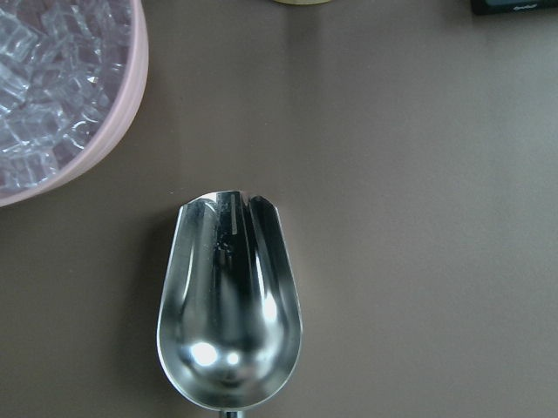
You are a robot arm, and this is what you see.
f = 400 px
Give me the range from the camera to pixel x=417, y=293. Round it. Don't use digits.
Thirty-one centimetres.
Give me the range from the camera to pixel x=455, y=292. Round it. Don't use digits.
Thirty-one centimetres.
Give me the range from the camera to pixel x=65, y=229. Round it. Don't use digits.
Thirty-one centimetres.
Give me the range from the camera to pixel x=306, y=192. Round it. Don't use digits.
Thirty-one centimetres.
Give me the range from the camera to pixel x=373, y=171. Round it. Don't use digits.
Thirty-one centimetres.
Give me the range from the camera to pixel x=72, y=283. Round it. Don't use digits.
Thirty-one centimetres.
